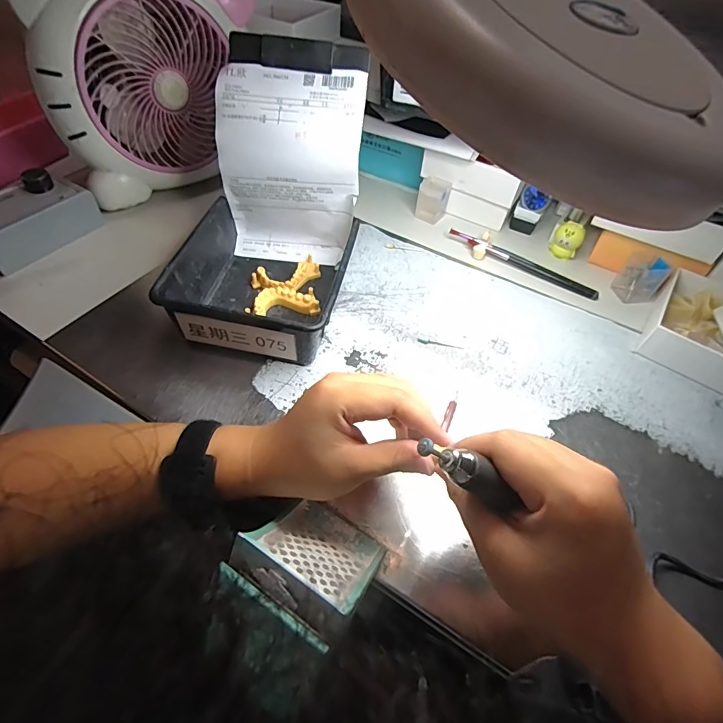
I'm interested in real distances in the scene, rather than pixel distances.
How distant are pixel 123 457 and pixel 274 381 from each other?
0.524 ft

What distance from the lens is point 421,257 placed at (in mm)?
541

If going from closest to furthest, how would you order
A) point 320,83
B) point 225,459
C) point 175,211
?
1. point 225,459
2. point 320,83
3. point 175,211

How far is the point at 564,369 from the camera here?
0.435 meters

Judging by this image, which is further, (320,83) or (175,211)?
(175,211)

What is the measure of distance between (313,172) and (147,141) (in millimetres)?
257

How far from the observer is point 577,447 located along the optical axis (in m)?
0.379

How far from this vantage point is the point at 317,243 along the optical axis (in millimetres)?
508

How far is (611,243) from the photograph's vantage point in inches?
20.91

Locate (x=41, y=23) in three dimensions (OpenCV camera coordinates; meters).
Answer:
(-0.325, -0.344, 0.413)

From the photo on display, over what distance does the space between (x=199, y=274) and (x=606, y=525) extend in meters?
0.407

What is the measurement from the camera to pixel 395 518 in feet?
1.100

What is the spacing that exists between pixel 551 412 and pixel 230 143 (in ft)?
1.362

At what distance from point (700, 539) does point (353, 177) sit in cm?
43.4

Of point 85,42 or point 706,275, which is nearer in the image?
point 85,42

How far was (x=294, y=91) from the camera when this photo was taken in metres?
0.410

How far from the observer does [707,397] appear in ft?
1.393

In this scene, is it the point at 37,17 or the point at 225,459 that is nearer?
the point at 225,459

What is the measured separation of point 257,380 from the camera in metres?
0.400

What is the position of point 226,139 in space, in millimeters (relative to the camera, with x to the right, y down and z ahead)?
(-140, -230, 429)

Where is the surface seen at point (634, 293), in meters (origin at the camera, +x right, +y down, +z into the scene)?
(0.321, -0.081, 0.506)

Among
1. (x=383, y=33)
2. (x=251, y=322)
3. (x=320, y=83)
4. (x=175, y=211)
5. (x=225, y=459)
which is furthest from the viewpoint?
(x=175, y=211)

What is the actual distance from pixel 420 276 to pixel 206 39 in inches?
15.37
